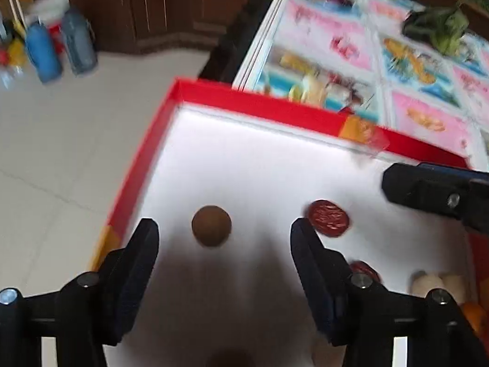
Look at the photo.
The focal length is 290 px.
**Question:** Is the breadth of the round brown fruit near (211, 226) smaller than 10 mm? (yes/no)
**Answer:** no

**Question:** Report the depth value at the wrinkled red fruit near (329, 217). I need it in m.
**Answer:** Somewhere near 0.151 m.

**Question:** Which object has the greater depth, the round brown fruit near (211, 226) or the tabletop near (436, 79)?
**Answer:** It would be the tabletop.

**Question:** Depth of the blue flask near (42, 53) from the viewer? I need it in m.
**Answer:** 1.165 m.

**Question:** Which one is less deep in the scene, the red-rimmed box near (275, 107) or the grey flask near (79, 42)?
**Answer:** That would be the red-rimmed box.

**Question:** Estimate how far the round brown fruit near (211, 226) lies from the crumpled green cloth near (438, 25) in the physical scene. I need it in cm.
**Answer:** Estimated: 43.9 cm.

